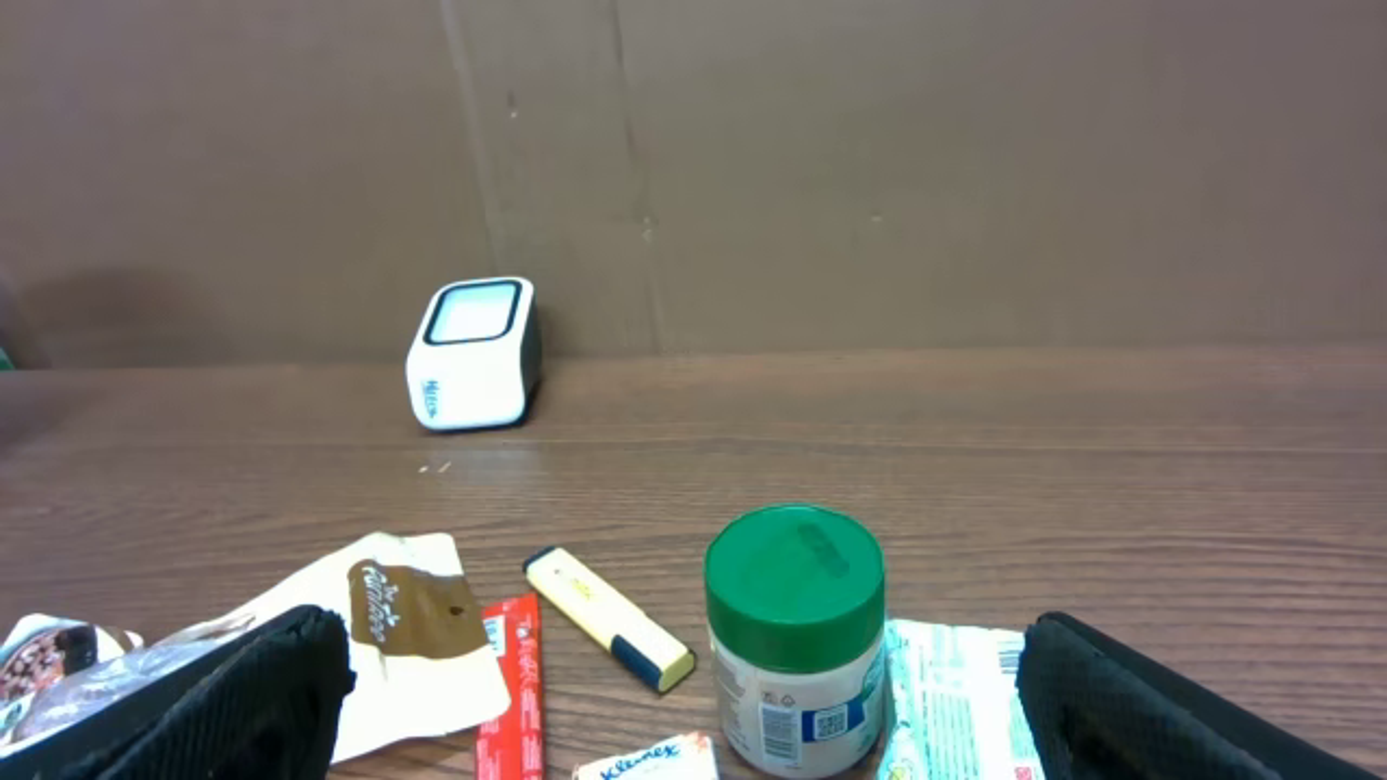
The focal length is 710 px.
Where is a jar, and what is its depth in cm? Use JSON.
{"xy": [792, 564], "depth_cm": 25.1}
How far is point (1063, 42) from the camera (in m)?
0.490
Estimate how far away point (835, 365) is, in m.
0.593
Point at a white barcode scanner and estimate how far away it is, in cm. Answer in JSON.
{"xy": [473, 354], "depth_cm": 53.2}
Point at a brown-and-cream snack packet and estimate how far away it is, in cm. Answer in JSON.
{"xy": [393, 583], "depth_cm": 35.3}
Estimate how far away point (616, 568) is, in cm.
38.7
